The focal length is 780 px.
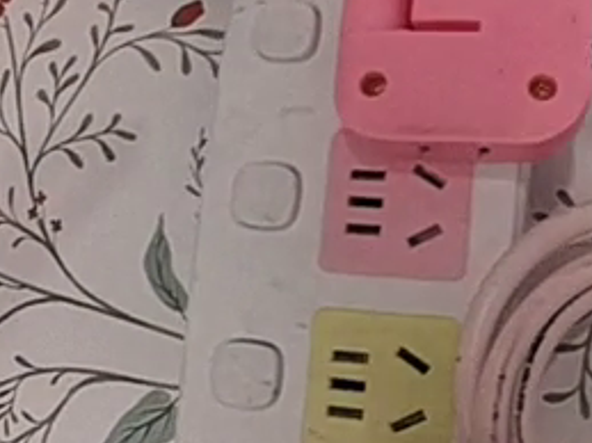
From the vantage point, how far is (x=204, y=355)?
7.21 inches

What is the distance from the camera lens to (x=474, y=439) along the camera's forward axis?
0.149 m

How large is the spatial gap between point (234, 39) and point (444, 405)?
0.338ft

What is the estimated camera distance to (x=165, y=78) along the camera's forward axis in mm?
233

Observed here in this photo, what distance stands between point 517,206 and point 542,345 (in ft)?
0.104

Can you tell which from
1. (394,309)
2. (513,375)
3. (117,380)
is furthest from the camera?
(117,380)

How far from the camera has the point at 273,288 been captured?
18.1 centimetres

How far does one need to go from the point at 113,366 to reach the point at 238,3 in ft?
0.357

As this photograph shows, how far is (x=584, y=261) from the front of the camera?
0.530ft

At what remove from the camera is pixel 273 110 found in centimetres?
18.8

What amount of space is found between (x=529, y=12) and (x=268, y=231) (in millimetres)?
77

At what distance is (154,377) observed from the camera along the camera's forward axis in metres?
0.219

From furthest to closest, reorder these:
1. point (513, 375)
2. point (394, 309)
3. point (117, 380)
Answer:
1. point (117, 380)
2. point (394, 309)
3. point (513, 375)

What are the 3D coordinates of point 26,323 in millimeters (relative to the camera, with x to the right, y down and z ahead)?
(-85, 31, 234)

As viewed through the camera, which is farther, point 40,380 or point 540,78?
point 40,380

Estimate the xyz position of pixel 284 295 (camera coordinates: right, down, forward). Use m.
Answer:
(-0.003, 0.017, 0.180)

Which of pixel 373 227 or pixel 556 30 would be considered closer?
pixel 556 30

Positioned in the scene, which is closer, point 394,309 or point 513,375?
point 513,375

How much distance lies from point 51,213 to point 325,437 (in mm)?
118

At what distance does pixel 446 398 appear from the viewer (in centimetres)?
16.5

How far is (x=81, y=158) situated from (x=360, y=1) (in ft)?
0.359

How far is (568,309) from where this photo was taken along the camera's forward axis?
160mm

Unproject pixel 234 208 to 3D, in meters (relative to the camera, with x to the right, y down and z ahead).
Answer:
(-0.015, -0.003, 0.186)
